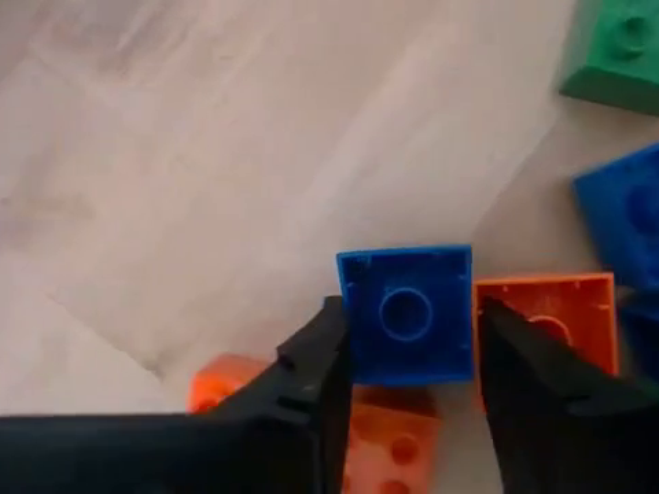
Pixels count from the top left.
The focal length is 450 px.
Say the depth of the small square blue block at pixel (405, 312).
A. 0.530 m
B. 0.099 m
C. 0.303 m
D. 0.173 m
B
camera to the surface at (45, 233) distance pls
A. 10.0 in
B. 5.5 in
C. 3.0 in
B
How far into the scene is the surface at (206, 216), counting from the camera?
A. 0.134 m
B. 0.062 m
A
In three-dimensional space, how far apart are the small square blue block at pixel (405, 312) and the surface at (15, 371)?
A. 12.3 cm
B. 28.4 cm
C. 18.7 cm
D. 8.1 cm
A
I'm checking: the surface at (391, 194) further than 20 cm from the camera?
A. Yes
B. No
B
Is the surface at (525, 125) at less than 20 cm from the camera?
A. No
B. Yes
B
